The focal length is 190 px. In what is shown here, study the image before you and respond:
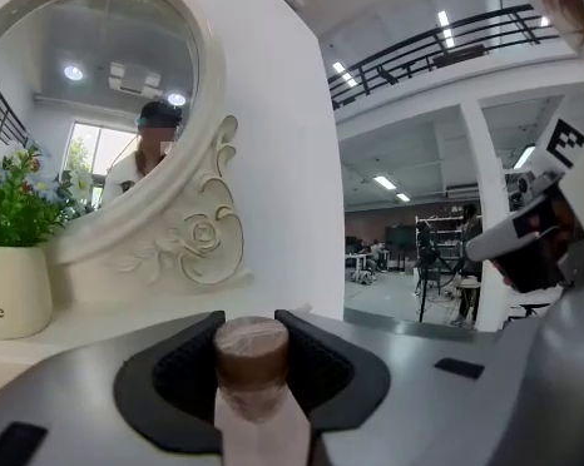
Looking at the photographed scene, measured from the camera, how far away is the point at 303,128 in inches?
21.32

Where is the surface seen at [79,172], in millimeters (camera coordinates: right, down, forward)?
(-192, -54, 102)

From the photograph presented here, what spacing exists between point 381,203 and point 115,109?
621.9cm

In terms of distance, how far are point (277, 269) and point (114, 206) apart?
34.1 cm

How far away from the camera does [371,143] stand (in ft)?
9.736

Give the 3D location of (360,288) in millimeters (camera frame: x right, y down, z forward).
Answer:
(1662, 1340, 4523)

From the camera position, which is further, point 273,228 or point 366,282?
point 366,282

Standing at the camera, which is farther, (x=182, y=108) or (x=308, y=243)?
(x=308, y=243)

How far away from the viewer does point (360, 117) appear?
2.300m

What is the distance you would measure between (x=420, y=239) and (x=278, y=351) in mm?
7012

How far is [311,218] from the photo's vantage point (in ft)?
1.787

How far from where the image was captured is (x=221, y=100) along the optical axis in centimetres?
28.4

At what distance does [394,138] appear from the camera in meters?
2.793

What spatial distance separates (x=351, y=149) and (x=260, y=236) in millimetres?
3466

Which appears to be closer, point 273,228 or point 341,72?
point 273,228

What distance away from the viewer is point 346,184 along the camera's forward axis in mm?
4528

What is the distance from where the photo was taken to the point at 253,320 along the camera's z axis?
9.8cm
